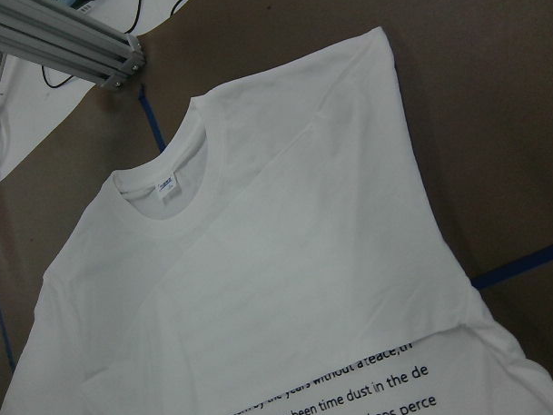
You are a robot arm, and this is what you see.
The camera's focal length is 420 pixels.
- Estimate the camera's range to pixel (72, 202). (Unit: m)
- 0.567 metres.
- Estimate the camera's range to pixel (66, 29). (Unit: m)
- 0.409 metres.
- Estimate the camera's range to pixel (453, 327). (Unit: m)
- 0.329 metres.
